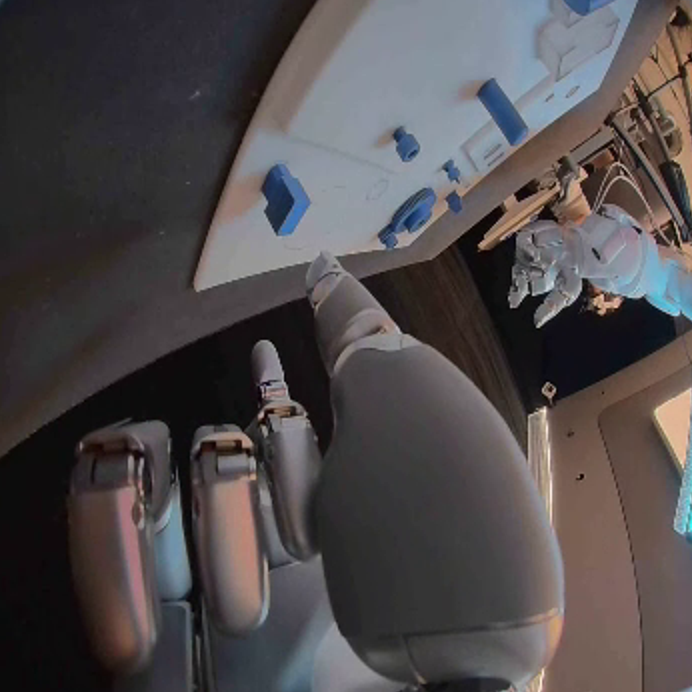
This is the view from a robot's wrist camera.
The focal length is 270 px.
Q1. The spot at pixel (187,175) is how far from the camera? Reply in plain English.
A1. The spot at pixel (187,175) is at a depth of 10.8 cm.

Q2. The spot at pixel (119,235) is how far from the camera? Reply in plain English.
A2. The spot at pixel (119,235) is at a depth of 10.0 cm.

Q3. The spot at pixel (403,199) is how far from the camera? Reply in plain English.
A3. The spot at pixel (403,199) is at a depth of 27.9 cm.

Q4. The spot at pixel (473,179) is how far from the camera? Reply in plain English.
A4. The spot at pixel (473,179) is at a depth of 34.9 cm.

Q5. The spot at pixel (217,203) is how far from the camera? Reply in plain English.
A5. The spot at pixel (217,203) is at a depth of 13.7 cm.

